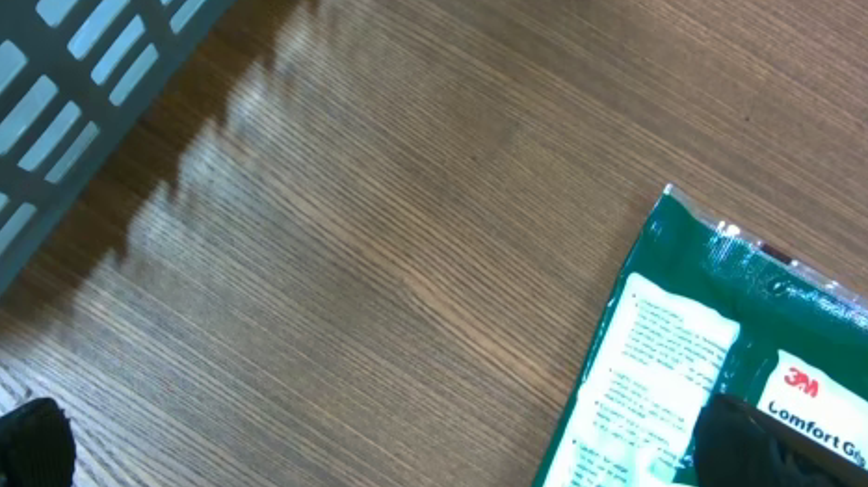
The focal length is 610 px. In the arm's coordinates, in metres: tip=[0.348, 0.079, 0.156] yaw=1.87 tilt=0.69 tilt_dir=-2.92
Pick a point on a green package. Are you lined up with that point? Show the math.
Green package: at (727, 320)
Spot straight below the gripper: (358, 385)
Gap right in the image ≈ 0.162 m
Gap up in the image ≈ 0.029 m
Image right, in the arm's axes = (cos(yaw), sin(yaw)) = (cos(1.87), sin(1.87)) = (-0.295, 0.956)
Image up, in the arm's axes = (-sin(yaw), cos(yaw)) = (-0.956, -0.295)
Move = gap right · image right + gap up · image up = 0.162 · (-0.295, 0.956) + 0.029 · (-0.956, -0.295) = (-0.076, 0.146) m
New position = tip + move = (0.348, 0.079) + (-0.076, 0.146) = (0.272, 0.225) m
Distance to move = √((-0.076)² + 0.146²) = 0.165 m
Lined up (within 0.02 m)? 0.165 ≥ 0.02, so no
